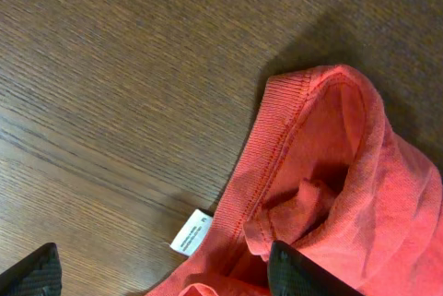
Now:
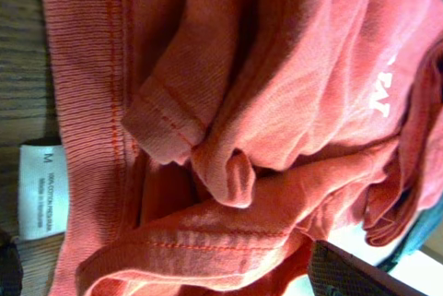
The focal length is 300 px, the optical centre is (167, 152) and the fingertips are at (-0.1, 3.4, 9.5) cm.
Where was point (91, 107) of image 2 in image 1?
[234, 209]
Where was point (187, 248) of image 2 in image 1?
out of view
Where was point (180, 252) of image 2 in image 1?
out of view
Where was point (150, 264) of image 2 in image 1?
[221, 294]
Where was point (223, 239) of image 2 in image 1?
out of view
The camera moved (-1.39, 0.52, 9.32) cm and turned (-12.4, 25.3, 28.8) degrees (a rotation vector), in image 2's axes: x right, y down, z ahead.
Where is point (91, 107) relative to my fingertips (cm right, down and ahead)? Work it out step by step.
Match in image 1: (234, 209)
Lens distortion: small
Without the rotation = (234, 209) rotated by (12.4, -25.3, -28.8) degrees = (107, 139)
Parallax in y = 139 - 107 = 32 px
Pixels from centre = 139 - 152 = -13 px
Depth = (focal length * move down - pixels from centre * move ahead) / parallax = (300 * 0.52 - (-13) * 9.32) / 32 = (156 - (-121.16)) / 32 = 277.16 / 32 = 8.7 cm
Right of the camera = (x - centre x) * depth / focal length = (91 - 167) * 8.7 / 300 = -2.2 cm
Down from the camera = (y - centre y) * depth / focal length = (107 - 152) * 8.7 / 300 = -1.3 cm
From the fingertips = (right, down, depth) - fingertips = (-2.2, -1.3, 8.7) - (-0.1, 3.4, 9.5) = (-2.1, -4.7, -0.8) cm
Between the fingers? no
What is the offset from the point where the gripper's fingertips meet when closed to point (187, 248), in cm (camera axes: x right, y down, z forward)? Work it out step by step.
Match in image 1: out of view, so can't triangulate
Depth: about 9.6 cm
Right of the camera = (x - centre x) * depth / focal length = (187 - 167) * 9.6 / 300 = 0.6 cm
Down from the camera = (y - centre y) * depth / focal length = (248 - 152) * 9.6 / 300 = 3.1 cm
From the fingertips = (right, down, depth) - fingertips = (0.6, 3.1, 9.6) - (-0.1, 3.4, 9.5) = (0.7, -0.3, 0.1) cm
Between the fingers? yes
